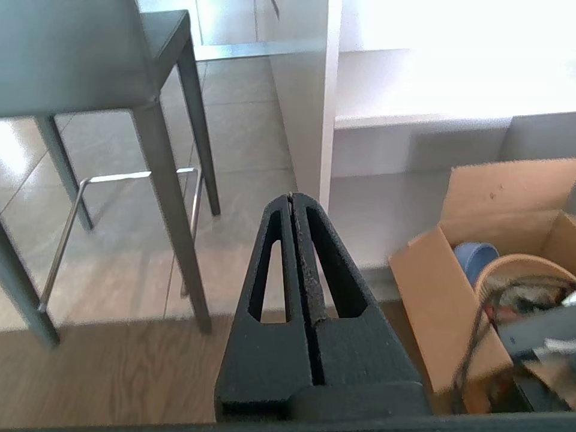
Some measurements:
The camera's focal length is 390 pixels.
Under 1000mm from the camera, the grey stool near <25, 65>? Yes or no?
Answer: yes
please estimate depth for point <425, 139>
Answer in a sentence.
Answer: It's about 1042mm away.
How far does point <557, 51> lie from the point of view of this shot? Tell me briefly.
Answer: Close to 820mm.
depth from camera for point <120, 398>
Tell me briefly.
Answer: 734mm.
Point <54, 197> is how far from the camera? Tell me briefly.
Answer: 1254mm or so.
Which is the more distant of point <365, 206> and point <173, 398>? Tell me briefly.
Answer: Point <365, 206>, by depth.
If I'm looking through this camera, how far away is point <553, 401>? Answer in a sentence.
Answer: It's about 482mm away.
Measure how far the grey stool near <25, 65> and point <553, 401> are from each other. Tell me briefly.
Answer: Somewhere around 771mm.
